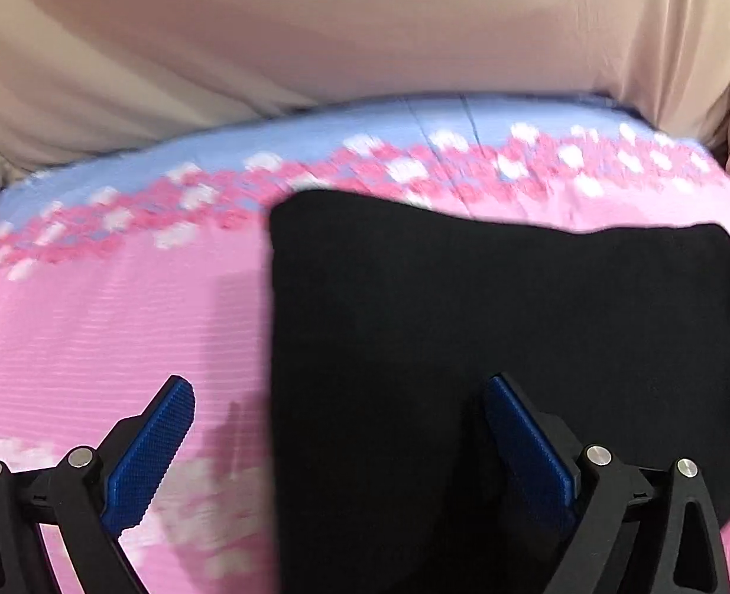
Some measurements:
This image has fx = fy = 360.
- depth from camera for the spot at (515, 256)
Round it.
- Looks like 0.17 metres.
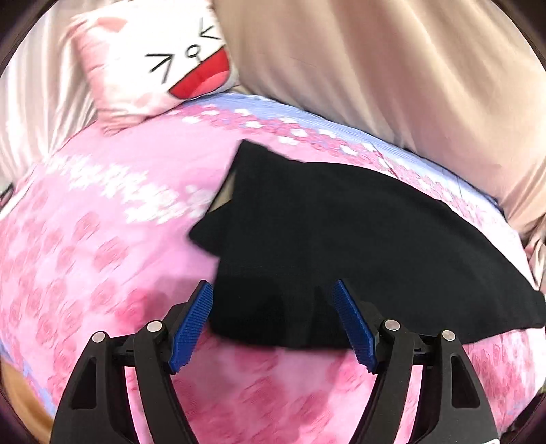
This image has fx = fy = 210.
- depth from camera for the spot at (126, 259)
Round it.
- Looks like 0.14 metres.
